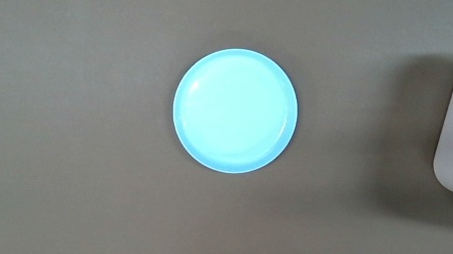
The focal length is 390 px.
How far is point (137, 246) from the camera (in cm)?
64.0
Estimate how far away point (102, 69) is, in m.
0.594
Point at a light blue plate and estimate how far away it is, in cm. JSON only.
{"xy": [235, 100], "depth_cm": 58.7}
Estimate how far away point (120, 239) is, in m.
0.639
